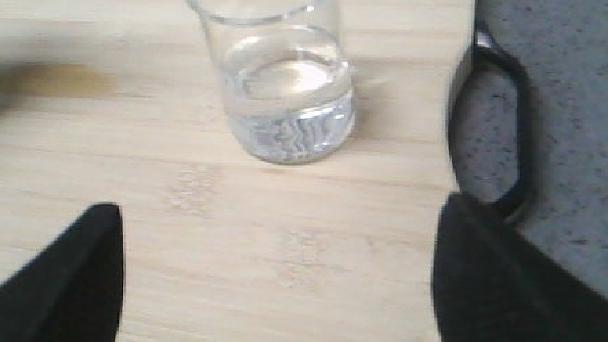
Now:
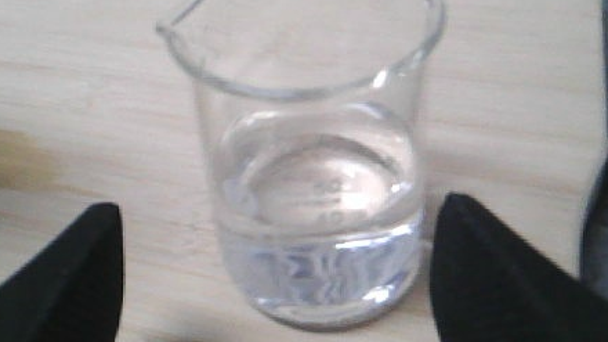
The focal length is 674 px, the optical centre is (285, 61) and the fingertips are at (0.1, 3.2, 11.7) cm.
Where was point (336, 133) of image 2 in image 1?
[291, 45]
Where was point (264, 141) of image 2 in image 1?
[251, 53]
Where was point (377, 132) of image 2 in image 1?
[315, 42]
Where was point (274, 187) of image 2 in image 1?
[259, 81]
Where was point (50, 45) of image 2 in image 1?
[87, 7]
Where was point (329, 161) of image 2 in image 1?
[289, 63]
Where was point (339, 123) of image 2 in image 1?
[292, 39]
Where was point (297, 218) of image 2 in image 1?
[274, 99]
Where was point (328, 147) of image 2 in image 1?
[287, 54]
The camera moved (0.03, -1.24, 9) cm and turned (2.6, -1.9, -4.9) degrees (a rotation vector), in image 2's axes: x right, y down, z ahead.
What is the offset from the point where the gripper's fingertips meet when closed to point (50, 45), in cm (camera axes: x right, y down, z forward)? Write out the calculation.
Same point in image 1: (87, 7)
Lens distortion: small
Corrected for the turn = (87, 7) rotated by (-2.6, 1.9, 4.9) degrees = (116, 22)
Disparity in x = 116 − 50 = 66 px
Pixels from centre = 116 − 285 = -169 px
Depth = (focal length × move right − pixels from centre × move ahead) / disparity = (674 × 0.03 − (-169) × 9) / 66 = (20.22 − (-1521)) / 66 = 1541.22 / 66 = 23.4 cm
Right of the camera = (x − centre x) × depth / focal length = (50 − 285) × 23.4 / 674 = -8.2 cm
Down from the camera = (y − centre y) × depth / focal length = (45 − 61) × 23.4 / 674 = -0.6 cm
From the fingertips = (right, down, depth) − fingertips = (-8.2, -0.6, 23.4) − (0.1, 3.2, 11.7) = (-8.3, -3.8, 11.7) cm
Between the fingers? no
